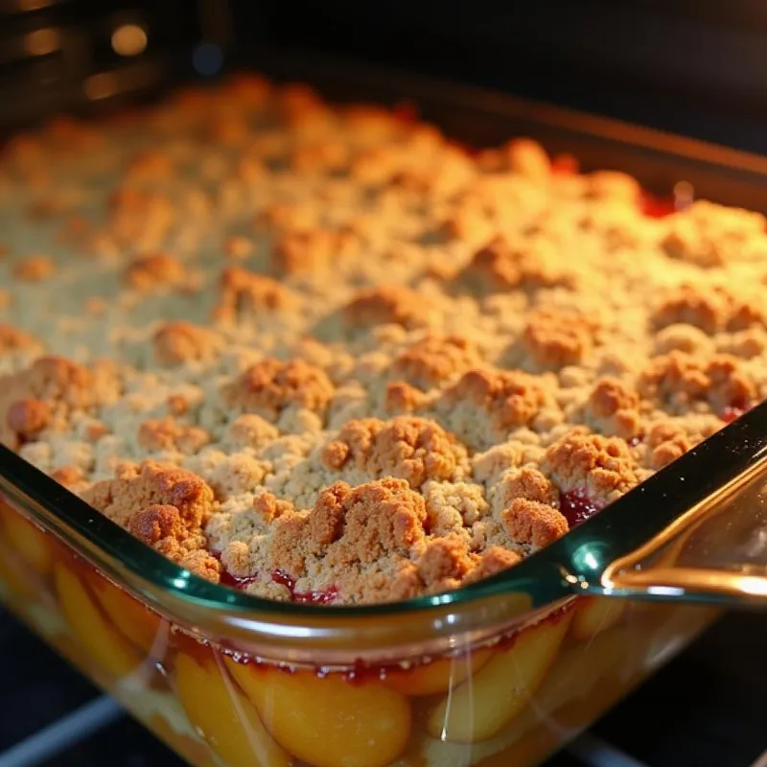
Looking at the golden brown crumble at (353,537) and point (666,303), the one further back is point (666,303).
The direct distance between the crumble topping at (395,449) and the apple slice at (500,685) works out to 8.9 cm.
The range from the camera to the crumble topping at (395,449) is 55.3 cm.
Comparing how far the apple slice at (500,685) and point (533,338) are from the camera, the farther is point (533,338).
